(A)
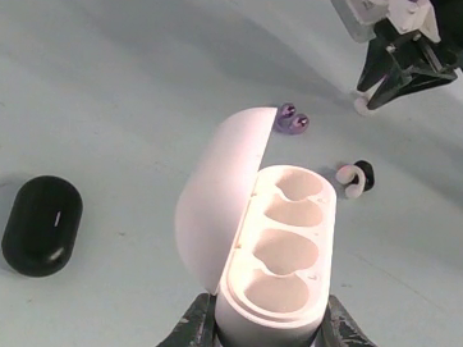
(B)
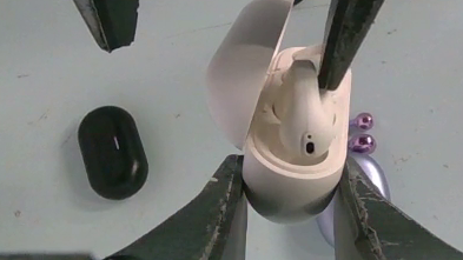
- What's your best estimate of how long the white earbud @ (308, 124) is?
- ~2cm.
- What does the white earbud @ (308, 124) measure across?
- ~1cm.
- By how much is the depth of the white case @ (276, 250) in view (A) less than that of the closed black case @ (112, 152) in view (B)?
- 20cm.
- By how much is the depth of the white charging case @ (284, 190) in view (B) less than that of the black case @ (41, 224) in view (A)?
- 21cm.
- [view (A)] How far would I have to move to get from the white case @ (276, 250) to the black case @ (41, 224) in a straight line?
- ~24cm.
